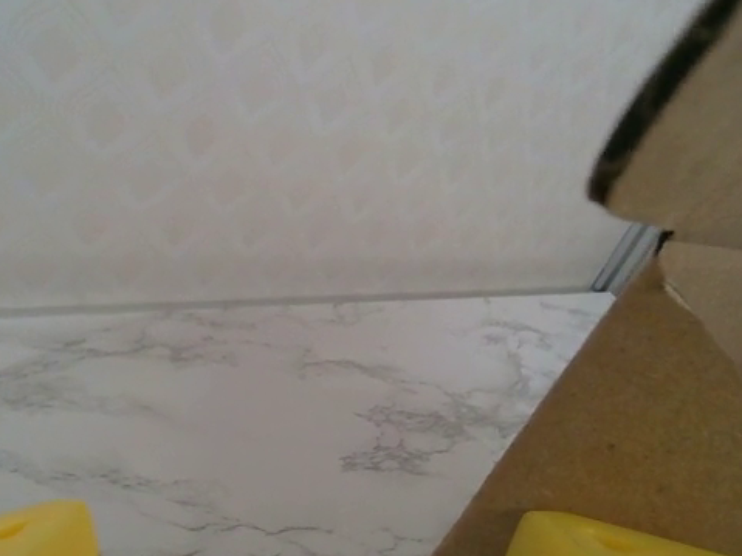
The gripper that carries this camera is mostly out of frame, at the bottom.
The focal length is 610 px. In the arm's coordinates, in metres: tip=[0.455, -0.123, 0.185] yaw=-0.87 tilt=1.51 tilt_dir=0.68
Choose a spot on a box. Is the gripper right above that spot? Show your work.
Box: pixel (654, 439)
Going straight down, the gripper lands: below the image
Gap right in the image ≈ 0.038 m
Gap up in the image ≈ -0.001 m
Image right, in the arm's axes = (cos(yaw), sin(yaw)) = (cos(-0.87), sin(-0.87)) = (0.645, -0.764)
Image up, in the arm's axes = (-sin(yaw), cos(yaw)) = (0.764, 0.645)
Move = gap right × image right + gap up × image up = 0.038 × (0.645, -0.764) + (-0.001) × (0.764, 0.645) = (0.024, -0.030) m
New position = tip + move = (0.455, -0.123) + (0.024, -0.030) = (0.479, -0.153) m
Length of the move = √(0.024² + (-0.030)²) = 0.038 m
Lined up (within 0.02 m)? 0.038 ≥ 0.02, so no
